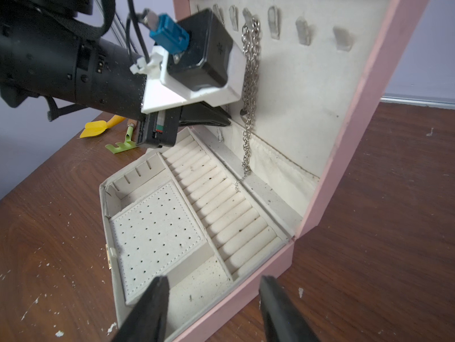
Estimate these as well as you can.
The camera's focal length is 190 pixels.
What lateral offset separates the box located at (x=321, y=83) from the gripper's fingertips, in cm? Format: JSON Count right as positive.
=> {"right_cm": 8.1}
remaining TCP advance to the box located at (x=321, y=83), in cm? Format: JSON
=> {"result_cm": 8.3}
